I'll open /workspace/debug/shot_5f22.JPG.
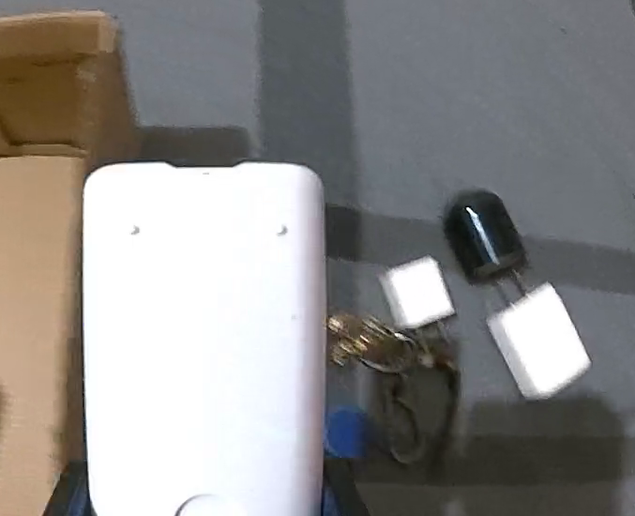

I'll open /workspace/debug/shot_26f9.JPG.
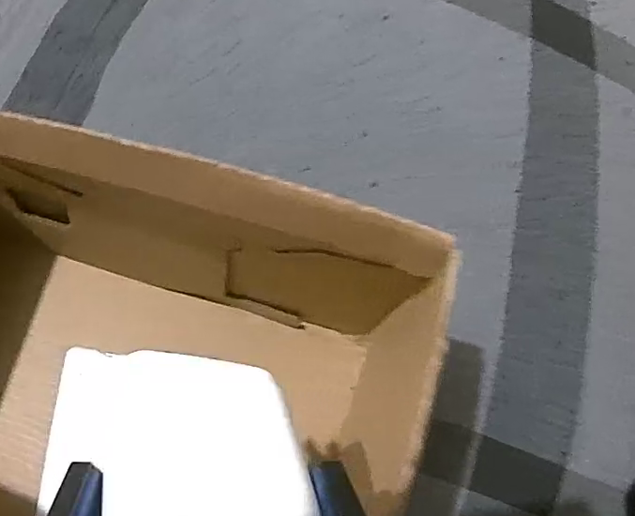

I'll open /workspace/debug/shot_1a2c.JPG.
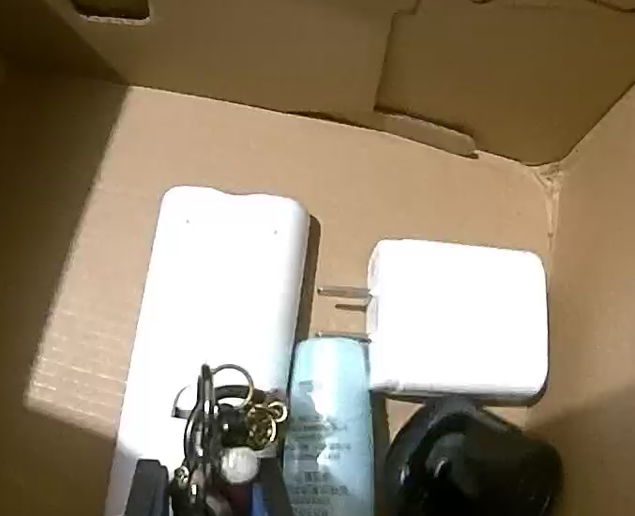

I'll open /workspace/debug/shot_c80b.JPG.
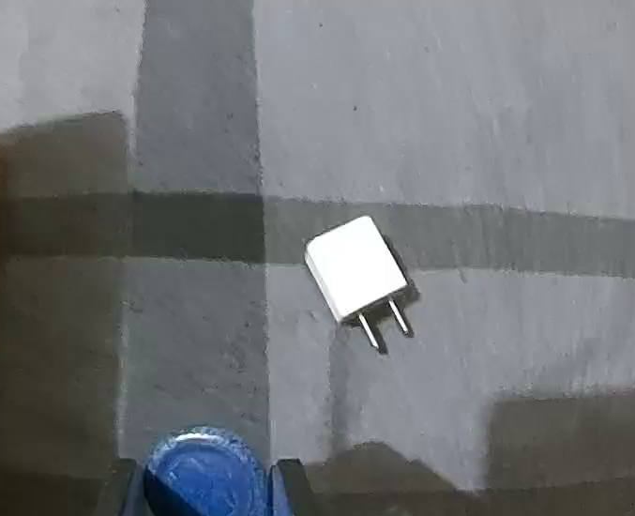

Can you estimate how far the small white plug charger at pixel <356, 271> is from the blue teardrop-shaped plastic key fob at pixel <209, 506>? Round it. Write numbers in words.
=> five inches
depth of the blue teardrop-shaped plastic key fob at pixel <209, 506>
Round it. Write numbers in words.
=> four inches
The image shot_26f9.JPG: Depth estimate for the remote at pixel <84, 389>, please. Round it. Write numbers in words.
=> nine inches
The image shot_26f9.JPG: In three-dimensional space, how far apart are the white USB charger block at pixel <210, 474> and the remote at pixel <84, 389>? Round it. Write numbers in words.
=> six inches
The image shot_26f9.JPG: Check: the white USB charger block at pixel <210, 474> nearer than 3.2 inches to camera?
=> no
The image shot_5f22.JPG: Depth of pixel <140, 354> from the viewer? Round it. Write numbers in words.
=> four inches
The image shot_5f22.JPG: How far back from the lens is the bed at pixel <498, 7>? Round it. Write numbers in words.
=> fifteen inches
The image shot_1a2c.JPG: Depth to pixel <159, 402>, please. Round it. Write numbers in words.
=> six inches
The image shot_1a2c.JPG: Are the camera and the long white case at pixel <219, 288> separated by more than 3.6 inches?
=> yes
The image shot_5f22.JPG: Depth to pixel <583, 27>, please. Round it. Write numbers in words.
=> fifteen inches
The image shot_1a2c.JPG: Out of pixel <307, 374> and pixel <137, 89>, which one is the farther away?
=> pixel <137, 89>
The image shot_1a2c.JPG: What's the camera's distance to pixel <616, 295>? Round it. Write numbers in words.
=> five inches
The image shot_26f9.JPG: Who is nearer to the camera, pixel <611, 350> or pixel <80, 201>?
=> pixel <80, 201>
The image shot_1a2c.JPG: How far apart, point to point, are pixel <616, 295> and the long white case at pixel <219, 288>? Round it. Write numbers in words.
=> four inches
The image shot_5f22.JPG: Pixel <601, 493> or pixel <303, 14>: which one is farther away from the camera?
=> pixel <303, 14>
